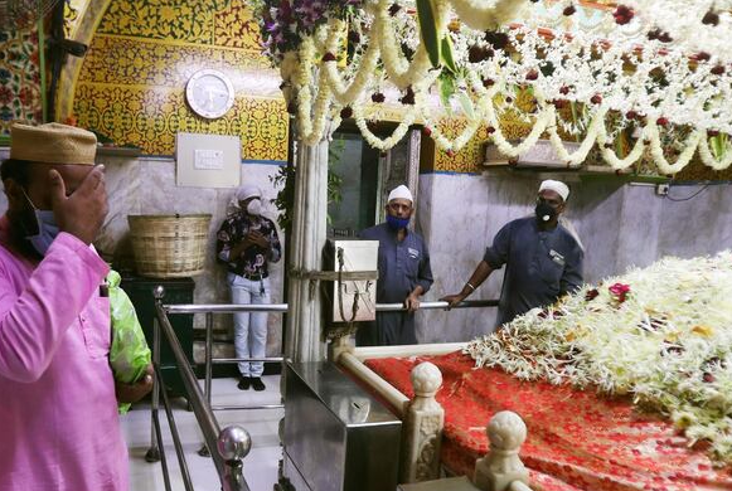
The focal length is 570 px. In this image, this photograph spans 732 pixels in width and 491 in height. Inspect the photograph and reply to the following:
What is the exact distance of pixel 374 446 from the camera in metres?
2.26

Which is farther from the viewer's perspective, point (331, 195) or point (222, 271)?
point (222, 271)

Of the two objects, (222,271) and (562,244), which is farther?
(222,271)

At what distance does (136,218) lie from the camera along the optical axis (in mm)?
4833

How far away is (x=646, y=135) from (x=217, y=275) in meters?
4.00

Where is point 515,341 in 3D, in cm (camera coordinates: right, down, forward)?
(92, 59, 347)

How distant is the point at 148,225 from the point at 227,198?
3.45 feet

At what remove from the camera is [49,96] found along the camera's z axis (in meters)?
4.57

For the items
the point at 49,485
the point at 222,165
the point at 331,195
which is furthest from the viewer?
the point at 222,165

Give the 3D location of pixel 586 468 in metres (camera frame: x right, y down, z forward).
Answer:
(0.78, 0.79, 1.96)

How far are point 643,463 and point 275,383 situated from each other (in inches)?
161

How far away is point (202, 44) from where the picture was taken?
5485 millimetres

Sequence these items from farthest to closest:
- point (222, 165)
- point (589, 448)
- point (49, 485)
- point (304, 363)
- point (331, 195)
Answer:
1. point (222, 165)
2. point (331, 195)
3. point (304, 363)
4. point (589, 448)
5. point (49, 485)

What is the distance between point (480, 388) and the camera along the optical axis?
2863 mm

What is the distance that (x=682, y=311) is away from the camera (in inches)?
124

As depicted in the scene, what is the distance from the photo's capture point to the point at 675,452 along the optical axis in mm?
2179

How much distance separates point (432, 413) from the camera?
2.29m

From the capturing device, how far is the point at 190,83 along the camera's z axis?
546 centimetres

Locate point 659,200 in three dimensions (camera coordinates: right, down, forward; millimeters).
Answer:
(3715, -560, 7219)

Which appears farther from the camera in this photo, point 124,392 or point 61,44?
point 61,44

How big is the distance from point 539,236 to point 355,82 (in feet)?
9.12

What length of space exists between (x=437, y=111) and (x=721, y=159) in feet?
8.88

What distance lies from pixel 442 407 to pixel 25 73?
13.0 ft
